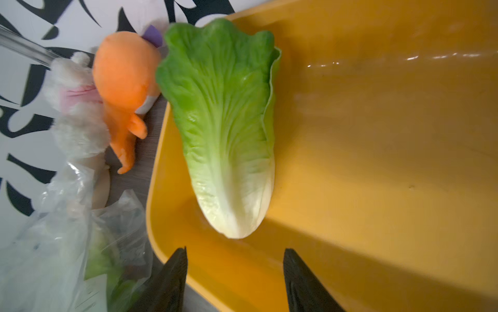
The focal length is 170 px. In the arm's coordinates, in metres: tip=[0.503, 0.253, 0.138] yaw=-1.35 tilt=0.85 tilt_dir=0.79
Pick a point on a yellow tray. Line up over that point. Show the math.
Yellow tray: pixel (382, 209)
Spot straight below the gripper: (292, 230)
Gap right in the picture: about 0.077 m
Gap up in the picture: about 0.023 m
Picture right, in the arm's axes = (cos(yaw), sin(yaw)) = (cos(-1.35), sin(-1.35)) = (0.219, -0.976)
Picture up, in the arm's axes = (-sin(yaw), cos(yaw)) = (0.976, 0.219)
Move = gap right * picture right + gap up * picture up = 0.077 * (0.219, -0.976) + 0.023 * (0.976, 0.219) = (0.039, -0.070) m
New position = tip + move = (0.503, 0.253) + (0.039, -0.070) = (0.542, 0.183) m
Distance to move = sqrt(0.039^2 + (-0.070)^2) = 0.080 m
Already lined up (within 0.02 m)? 0.080 >= 0.02, so no
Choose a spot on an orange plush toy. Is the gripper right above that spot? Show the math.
Orange plush toy: pixel (126, 56)
Spot straight below the gripper: (292, 230)
Gap right in the picture: about -0.198 m
Gap up in the picture: about 0.214 m
Picture right, in the arm's axes = (cos(yaw), sin(yaw)) = (cos(-1.35), sin(-1.35)) = (0.219, -0.976)
Picture up, in the arm's axes = (-sin(yaw), cos(yaw)) = (0.976, 0.219)
Move = gap right * picture right + gap up * picture up = -0.198 * (0.219, -0.976) + 0.214 * (0.976, 0.219) = (0.166, 0.240) m
New position = tip + move = (0.503, 0.253) + (0.166, 0.240) = (0.669, 0.493) m
Distance to move = sqrt(0.166^2 + 0.240^2) = 0.292 m
Lined up (within 0.02 m)? 0.292 >= 0.02, so no
